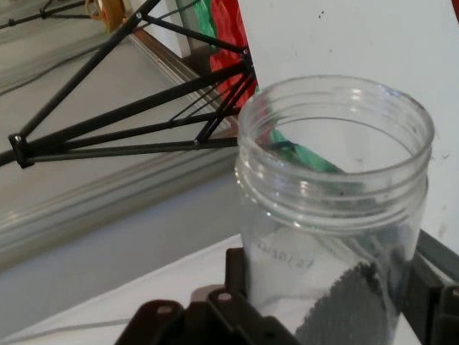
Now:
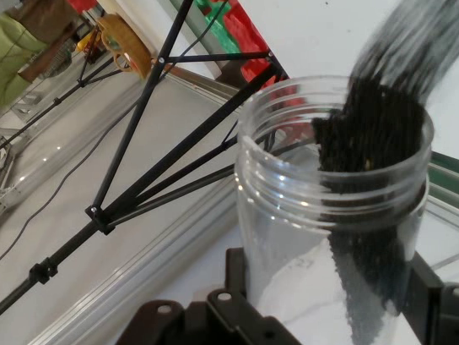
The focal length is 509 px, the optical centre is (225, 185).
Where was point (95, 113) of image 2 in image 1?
[47, 50]
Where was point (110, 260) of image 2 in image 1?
[15, 198]
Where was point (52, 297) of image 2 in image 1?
out of view
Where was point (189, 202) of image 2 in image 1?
[116, 167]
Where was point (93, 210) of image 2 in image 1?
[17, 138]
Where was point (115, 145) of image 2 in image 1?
[57, 87]
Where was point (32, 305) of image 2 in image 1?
out of view
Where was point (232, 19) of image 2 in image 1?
[220, 4]
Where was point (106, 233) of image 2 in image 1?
[23, 167]
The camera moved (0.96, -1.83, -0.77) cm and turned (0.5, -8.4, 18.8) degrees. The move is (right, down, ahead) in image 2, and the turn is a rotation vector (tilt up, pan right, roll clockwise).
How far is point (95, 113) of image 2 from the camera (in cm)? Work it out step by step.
In image 1: (47, 50)
Lens distortion: small
With the camera's turn undone = (47, 50) rotated by (-0.5, 8.4, -18.8) degrees = (95, 110)
Parallax in y = 110 - 113 = -3 px, too small to triangulate
Depth by eye ≈ 321.9 cm
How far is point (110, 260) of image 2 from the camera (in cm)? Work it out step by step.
In image 1: (15, 198)
Lens distortion: small
With the camera's turn undone = (15, 198) rotated by (-0.5, 8.4, -18.8) degrees = (112, 254)
Parallax in y = 254 - 260 = -6 px, too small to triangulate
Depth by eye ≈ 140.9 cm
